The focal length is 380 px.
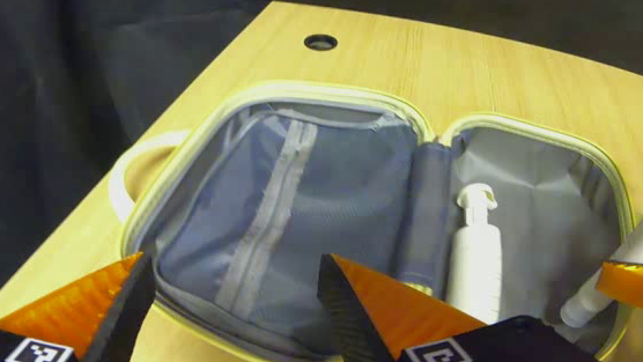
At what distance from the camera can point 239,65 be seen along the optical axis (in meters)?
0.556

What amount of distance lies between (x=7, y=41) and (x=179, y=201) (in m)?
0.594

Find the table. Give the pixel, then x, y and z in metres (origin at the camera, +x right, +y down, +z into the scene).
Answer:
(423, 63), at (0.180, -0.212, 0.579)

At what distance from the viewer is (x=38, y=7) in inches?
20.05

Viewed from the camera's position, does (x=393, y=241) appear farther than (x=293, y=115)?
No

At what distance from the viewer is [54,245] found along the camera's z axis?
1.012ft

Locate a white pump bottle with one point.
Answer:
(477,252)

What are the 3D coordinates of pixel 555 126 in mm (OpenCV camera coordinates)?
(363, -66, 481)

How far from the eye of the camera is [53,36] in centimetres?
58.3

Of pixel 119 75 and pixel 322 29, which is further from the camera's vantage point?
pixel 119 75

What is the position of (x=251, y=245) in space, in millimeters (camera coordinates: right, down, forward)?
(-59, 66, 321)

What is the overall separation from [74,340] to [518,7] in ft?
2.378

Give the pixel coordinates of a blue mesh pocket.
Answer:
[273,212]

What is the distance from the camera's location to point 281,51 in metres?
0.586

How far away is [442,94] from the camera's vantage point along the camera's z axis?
529mm

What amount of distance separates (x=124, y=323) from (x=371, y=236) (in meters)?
0.251

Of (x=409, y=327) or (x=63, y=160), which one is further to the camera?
(x=63, y=160)

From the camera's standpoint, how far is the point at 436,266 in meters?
0.276

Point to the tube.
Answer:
(637, 235)

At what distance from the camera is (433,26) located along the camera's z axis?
66.0cm

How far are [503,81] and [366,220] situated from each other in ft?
1.324
